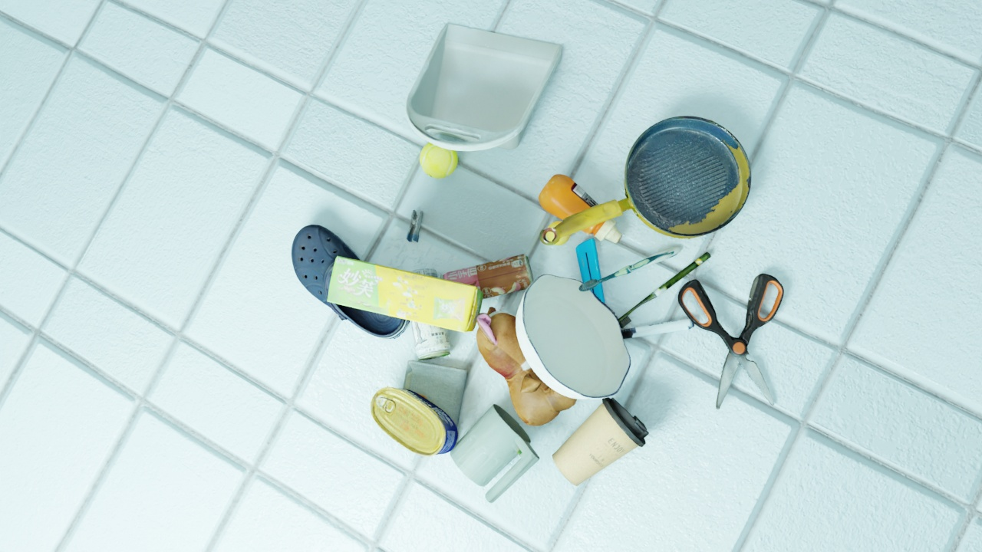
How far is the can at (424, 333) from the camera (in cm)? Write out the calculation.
Endpoints: (419, 269), (434, 358)
Actual span ≈ 15.0 cm
Span in the image = √((434 − 419)² + (358 − 269)²) = 90 px
Focal length ≈ 700 px
Depth = focal length × actual span / span in the image = 700 × 15.0 / 90 = 116.7 cm
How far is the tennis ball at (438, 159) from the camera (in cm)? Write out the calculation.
Endpoints: (419, 155), (456, 167)
Actual span ≈ 6.7 cm
Span in the image = √((456 − 419)² + (167 − 155)²) = 39 px
Depth = focal length × actual span / span in the image = 700 × 6.7 / 39 = 120.3 cm
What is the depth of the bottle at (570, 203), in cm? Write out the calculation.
Endpoints: (548, 181), (617, 243)
Actual span ≈ 15.1 cm
Span in the image = √((617 − 548)² + (243 − 181)²) = 93 px
Depth = focal length × actual span / span in the image = 700 × 15.1 / 93 = 113.7 cm
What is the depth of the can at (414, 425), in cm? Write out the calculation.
Endpoints: (374, 394), (452, 448)
Actual span ≈ 15.0 cm
Span in the image = √((452 − 374)² + (448 − 394)²) = 95 px
Depth = focal length × actual span / span in the image = 700 × 15.0 / 95 = 110.5 cm
